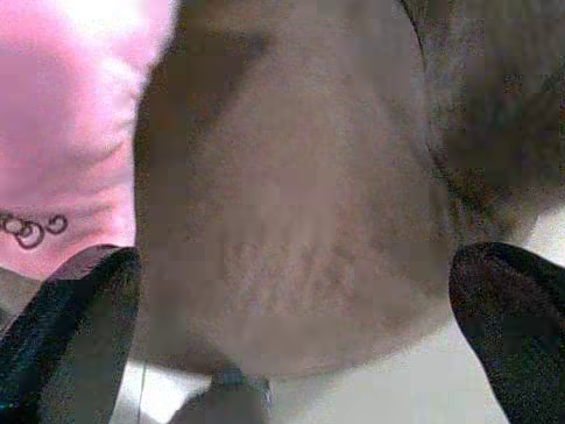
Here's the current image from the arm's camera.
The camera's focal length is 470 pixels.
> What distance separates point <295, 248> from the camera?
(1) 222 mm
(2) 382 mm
(2) 382 mm
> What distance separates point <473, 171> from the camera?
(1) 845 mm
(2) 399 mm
(2) 399 mm
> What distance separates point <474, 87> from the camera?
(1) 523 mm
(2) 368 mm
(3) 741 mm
(2) 368 mm
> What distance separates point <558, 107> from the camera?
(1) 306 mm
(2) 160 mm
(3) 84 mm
(1) 306 mm
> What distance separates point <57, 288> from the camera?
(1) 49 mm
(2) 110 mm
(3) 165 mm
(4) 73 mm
(4) 73 mm
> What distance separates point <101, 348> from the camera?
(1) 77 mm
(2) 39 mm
(1) 77 mm
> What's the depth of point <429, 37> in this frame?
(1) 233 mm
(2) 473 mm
(2) 473 mm
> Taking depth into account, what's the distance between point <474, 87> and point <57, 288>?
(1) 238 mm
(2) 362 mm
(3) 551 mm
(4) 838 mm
(2) 362 mm
